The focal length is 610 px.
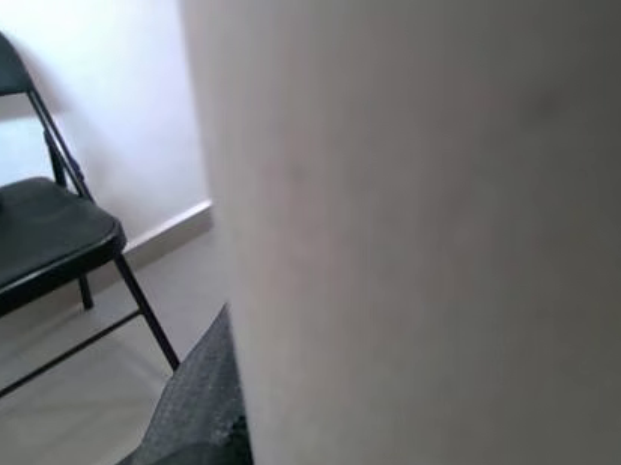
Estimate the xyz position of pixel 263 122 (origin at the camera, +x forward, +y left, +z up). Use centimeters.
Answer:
(6.1, 0.5, 1.1)

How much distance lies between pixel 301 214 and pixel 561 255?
2.5cm

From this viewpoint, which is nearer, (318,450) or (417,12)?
(417,12)

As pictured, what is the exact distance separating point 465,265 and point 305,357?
0.022 meters

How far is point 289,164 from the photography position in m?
0.061

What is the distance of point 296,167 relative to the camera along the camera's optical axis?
0.060 meters

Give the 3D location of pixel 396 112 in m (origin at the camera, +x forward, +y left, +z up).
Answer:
(0.054, -0.008, 0.011)

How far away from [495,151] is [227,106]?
29 mm

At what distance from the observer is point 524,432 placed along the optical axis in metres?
0.060

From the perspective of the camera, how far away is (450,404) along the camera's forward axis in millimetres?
61

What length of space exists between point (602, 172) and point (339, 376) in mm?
34

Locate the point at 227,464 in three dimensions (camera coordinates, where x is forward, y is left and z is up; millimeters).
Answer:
(68, 8, -24)

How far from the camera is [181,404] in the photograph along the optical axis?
7.4 cm

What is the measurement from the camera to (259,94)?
0.199 feet

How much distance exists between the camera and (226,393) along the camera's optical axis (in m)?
0.074

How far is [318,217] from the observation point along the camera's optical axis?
6.1cm

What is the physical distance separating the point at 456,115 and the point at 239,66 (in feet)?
0.076

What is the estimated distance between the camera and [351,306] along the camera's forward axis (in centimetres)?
6.1

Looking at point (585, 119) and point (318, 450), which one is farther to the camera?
point (318, 450)
